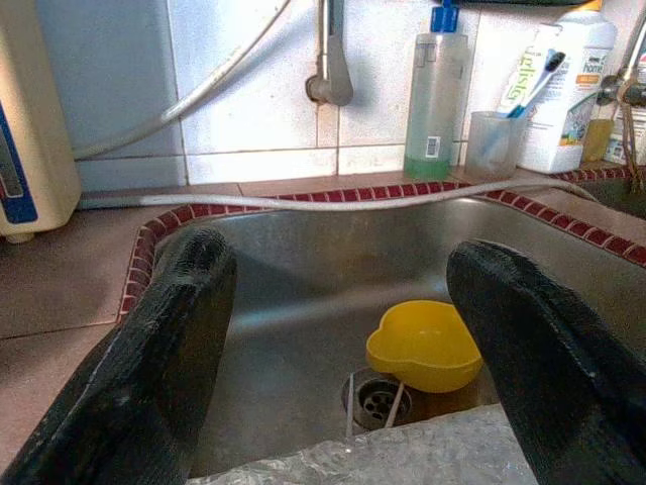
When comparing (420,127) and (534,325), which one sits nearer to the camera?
(534,325)

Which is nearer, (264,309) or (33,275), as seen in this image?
(33,275)

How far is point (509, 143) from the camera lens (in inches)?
21.06

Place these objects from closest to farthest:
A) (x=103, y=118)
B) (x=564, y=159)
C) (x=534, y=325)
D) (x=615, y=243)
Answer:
1. (x=534, y=325)
2. (x=615, y=243)
3. (x=103, y=118)
4. (x=564, y=159)

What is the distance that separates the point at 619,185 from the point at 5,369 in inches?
29.79

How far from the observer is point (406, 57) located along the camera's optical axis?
20.54 inches

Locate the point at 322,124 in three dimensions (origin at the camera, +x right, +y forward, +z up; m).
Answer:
(-0.007, 0.519, 0.148)

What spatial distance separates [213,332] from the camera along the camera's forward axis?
83 millimetres

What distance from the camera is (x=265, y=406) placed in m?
0.39

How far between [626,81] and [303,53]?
1.653ft

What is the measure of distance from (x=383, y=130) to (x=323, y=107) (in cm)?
9.1

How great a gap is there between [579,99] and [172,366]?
2.087ft

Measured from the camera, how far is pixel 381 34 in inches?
19.65

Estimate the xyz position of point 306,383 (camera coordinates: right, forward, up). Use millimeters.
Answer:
(-22, 416, -144)

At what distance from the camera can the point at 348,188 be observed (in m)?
0.50

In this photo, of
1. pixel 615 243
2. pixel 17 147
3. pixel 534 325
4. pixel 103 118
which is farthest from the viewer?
pixel 103 118

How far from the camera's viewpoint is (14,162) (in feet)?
0.92

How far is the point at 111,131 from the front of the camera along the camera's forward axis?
441mm

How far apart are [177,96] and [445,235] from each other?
1.177 feet

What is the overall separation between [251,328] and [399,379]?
0.570 feet

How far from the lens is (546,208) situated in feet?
1.50

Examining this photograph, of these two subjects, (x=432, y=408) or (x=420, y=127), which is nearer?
(x=432, y=408)

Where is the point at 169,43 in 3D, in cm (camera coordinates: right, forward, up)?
(-16.7, 42.8, 20.8)
